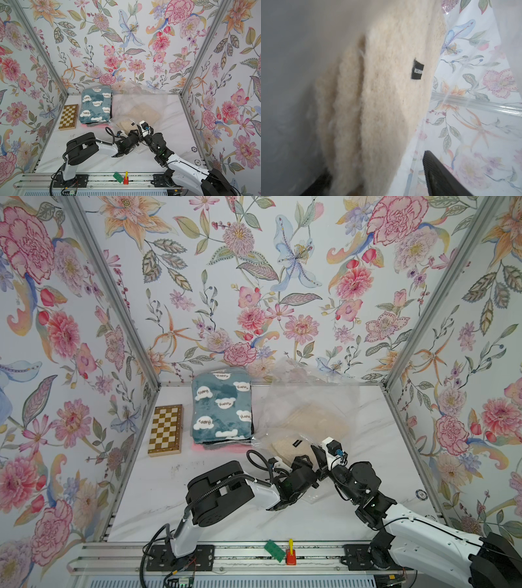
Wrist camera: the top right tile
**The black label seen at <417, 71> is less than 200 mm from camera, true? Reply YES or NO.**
YES.

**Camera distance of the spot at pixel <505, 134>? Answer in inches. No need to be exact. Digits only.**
21

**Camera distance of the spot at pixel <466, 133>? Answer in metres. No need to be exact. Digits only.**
0.57

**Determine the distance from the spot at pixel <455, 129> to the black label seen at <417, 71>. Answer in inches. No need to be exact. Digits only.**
22

